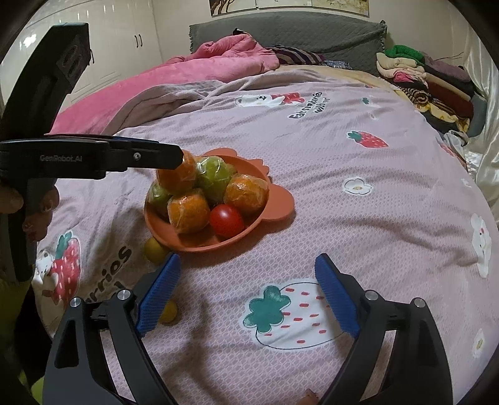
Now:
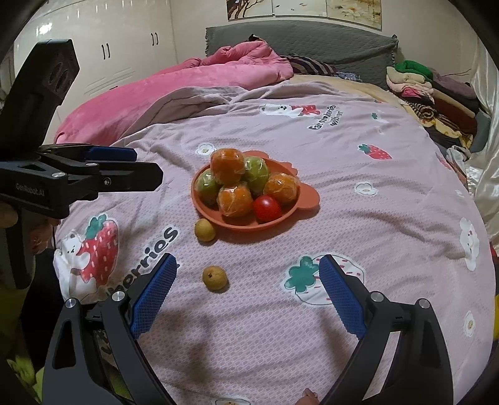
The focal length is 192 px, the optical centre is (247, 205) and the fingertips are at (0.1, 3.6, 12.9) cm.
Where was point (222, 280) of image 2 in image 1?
[172, 312]
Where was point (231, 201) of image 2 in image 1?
[180, 216]
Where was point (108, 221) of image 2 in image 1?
[73, 239]
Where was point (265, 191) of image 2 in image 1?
[225, 199]
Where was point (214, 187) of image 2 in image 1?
[165, 198]
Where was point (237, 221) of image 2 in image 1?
[192, 238]
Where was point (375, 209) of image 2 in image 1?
[369, 214]
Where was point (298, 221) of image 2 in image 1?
[265, 235]
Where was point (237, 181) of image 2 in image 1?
[188, 189]
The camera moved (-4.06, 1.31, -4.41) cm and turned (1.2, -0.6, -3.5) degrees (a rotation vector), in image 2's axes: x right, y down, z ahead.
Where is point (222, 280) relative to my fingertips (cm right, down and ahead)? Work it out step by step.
In image 1: (172, 312)
Lens distortion: too large to triangulate
Depth ≈ 16.2 cm
Right of the camera ≈ -2.2 cm
Down from the camera ≈ 6.8 cm
From the fingertips = (right, down, depth) − fingertips = (-2.2, 6.8, 16.2) − (0.1, 3.6, 12.9) = (-2.3, 3.2, 3.3) cm
Between the fingers? no
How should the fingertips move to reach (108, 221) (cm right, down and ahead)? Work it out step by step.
In image 1: (73, 239)
Lens distortion: too large to triangulate
Depth ≈ 22.6 cm
Right of the camera ≈ -20.2 cm
Down from the camera ≈ 2.3 cm
From the fingertips = (right, down, depth) − fingertips = (-20.2, 2.3, 22.6) − (0.1, 3.6, 12.9) = (-20.3, -1.3, 9.7) cm
Between the fingers? no
